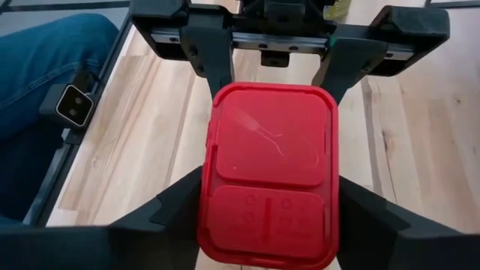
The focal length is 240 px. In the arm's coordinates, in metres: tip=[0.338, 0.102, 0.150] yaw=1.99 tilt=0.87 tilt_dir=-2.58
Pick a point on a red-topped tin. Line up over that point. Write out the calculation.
Red-topped tin: at (268, 217)
Going straight down, the gripper lands at: (264, 177)
Error right in the picture: about 0.003 m
Error up in the picture: about -0.021 m
Picture right, in the arm's axes = (cos(yaw), sin(yaw)) = (cos(1.99), sin(1.99)) = (-0.407, 0.913)
Picture up, in the arm's axes = (-sin(yaw), cos(yaw)) = (-0.913, -0.407)
Move = error right * picture right + error up * picture up = 0.003 * (-0.407, 0.913) + (-0.021) * (-0.913, -0.407) = (0.018, 0.011) m
New position = tip + move = (0.338, 0.102) + (0.018, 0.011) = (0.356, 0.113) m
Distance to move = sqrt(0.018^2 + 0.011^2) = 0.021 m
Already lined up (within 0.02 m)? 0.021 >= 0.02, so no
